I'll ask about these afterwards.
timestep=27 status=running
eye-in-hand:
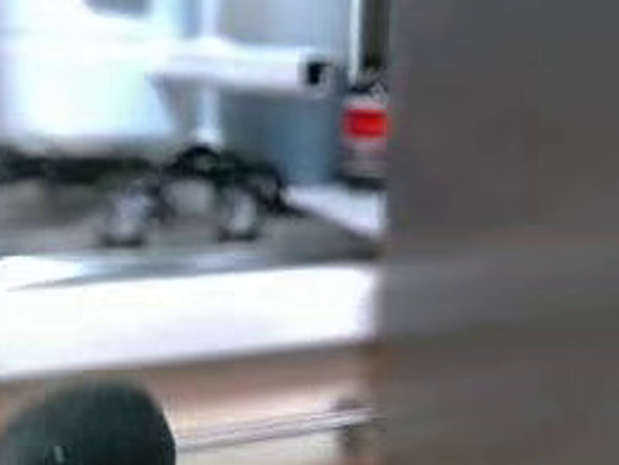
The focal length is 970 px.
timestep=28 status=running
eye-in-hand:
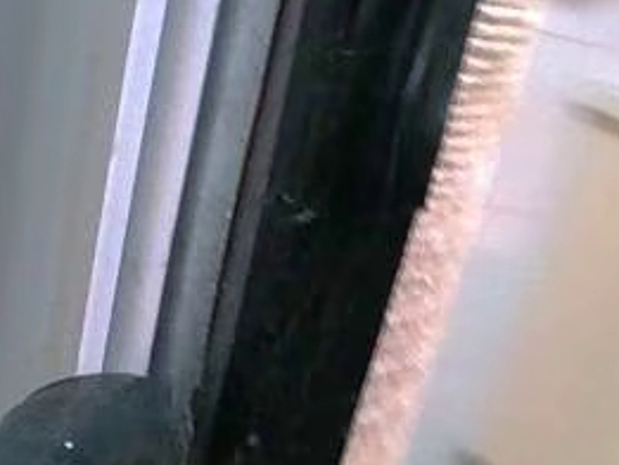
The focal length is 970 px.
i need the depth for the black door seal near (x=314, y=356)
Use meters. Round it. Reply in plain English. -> The picture puts the black door seal near (x=314, y=356) at a depth of 0.09 m.
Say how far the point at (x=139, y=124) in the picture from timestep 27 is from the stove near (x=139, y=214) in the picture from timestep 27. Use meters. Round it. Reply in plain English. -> The point at (x=139, y=124) in the picture from timestep 27 and the stove near (x=139, y=214) in the picture from timestep 27 are 0.23 m apart.
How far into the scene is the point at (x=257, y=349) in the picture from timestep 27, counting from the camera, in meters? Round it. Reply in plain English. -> The range from the camera to the point at (x=257, y=349) in the picture from timestep 27 is 0.57 m.
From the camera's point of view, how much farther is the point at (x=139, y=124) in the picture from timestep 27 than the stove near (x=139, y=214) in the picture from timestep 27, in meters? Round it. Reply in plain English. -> Compared with the stove near (x=139, y=214) in the picture from timestep 27, the point at (x=139, y=124) in the picture from timestep 27 is farther from the lens by 0.21 m.
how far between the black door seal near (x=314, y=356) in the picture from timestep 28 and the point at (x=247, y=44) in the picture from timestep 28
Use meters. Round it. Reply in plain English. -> The segment joining the black door seal near (x=314, y=356) in the picture from timestep 28 and the point at (x=247, y=44) in the picture from timestep 28 has a length of 0.03 m.
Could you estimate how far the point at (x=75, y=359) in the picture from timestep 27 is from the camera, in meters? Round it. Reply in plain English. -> Along the camera's viewing axis, the point at (x=75, y=359) in the picture from timestep 27 is 0.53 m out.
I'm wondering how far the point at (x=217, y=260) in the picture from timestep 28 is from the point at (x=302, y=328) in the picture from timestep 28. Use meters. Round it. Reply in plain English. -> As the crow flies, the point at (x=302, y=328) in the picture from timestep 28 to the point at (x=217, y=260) in the picture from timestep 28 is 0.01 m.
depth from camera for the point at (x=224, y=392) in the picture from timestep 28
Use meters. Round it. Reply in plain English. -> The distance between the lens and the point at (x=224, y=392) in the picture from timestep 28 is 0.10 m.
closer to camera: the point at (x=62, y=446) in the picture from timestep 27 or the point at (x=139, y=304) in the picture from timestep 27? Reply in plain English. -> Of the two, the point at (x=62, y=446) in the picture from timestep 27 and the point at (x=139, y=304) in the picture from timestep 27, the one nearest the camera is the point at (x=62, y=446) in the picture from timestep 27.
